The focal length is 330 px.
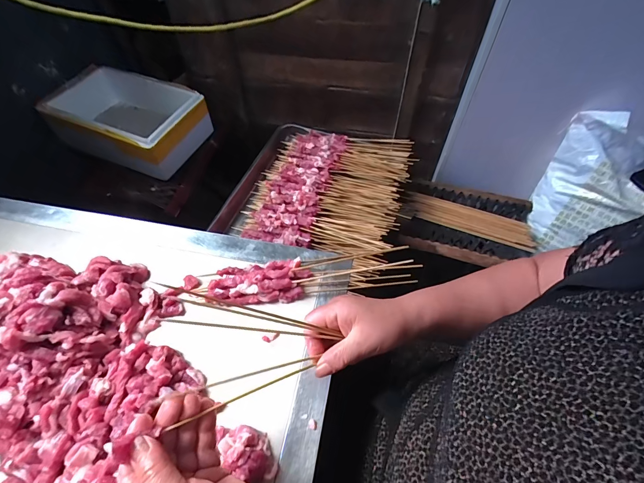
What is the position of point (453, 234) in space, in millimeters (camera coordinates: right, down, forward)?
(322, -17, 802)

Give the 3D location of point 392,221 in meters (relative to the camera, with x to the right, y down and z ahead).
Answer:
(0.146, -0.043, 0.679)

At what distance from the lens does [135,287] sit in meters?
0.428

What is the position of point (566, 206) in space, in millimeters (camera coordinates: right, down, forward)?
(564, -81, 754)

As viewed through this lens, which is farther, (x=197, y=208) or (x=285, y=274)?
(x=197, y=208)

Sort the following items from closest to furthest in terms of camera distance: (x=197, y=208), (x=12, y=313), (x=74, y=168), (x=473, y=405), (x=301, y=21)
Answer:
1. (x=473, y=405)
2. (x=12, y=313)
3. (x=301, y=21)
4. (x=74, y=168)
5. (x=197, y=208)

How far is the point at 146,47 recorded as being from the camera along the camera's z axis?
0.952 meters

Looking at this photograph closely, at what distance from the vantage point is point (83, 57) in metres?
0.941

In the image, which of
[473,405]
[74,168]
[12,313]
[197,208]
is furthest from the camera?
[197,208]

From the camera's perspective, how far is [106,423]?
333 millimetres

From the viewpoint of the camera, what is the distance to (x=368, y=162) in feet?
2.538

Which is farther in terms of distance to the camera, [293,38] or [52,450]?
[293,38]

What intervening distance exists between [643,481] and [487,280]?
22.7 centimetres

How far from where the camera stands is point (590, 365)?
21.8 centimetres

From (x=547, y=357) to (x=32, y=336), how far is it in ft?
1.594

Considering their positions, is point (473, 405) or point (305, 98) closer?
point (473, 405)

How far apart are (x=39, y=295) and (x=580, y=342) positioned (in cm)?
52.0

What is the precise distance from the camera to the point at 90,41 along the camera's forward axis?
914 mm

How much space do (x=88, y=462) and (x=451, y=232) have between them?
0.771 m

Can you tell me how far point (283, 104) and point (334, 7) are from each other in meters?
0.286

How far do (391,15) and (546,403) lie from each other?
32.02 inches

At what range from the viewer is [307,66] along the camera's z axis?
86.1cm

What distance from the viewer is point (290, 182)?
0.717 metres
